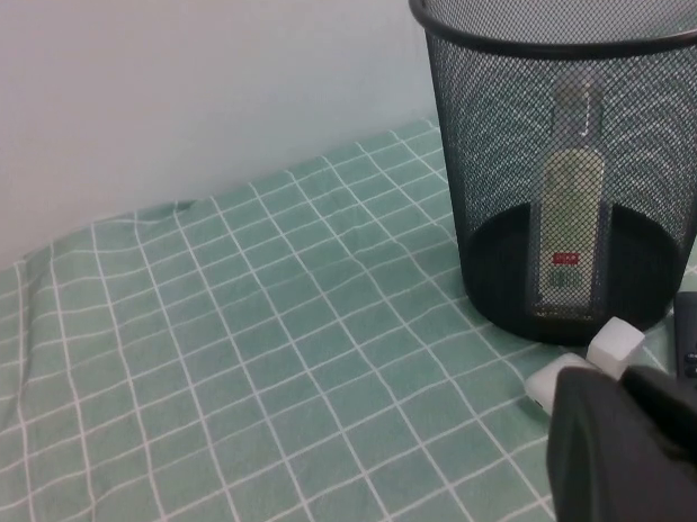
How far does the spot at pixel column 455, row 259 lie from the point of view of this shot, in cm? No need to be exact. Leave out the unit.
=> 65
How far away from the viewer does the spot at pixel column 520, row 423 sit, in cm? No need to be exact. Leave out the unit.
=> 50
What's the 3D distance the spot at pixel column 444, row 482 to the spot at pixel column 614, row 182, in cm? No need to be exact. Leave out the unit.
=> 24
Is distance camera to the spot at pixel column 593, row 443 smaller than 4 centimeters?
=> No.
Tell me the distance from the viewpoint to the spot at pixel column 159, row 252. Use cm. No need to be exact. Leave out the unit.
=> 75
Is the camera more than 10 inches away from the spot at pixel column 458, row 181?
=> Yes.
